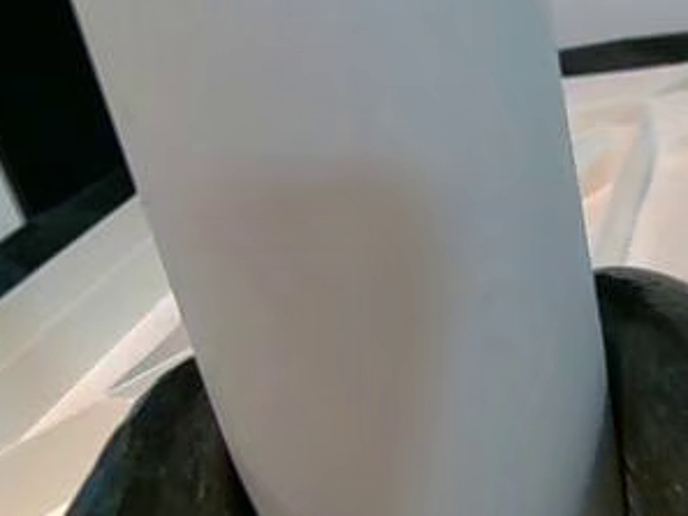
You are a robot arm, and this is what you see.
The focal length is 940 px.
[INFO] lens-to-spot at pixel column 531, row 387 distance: 0.068 m.
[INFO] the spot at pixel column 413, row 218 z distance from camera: 0.062 m.
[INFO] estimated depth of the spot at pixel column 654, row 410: 0.071 m.
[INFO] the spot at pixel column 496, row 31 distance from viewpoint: 0.063 m.
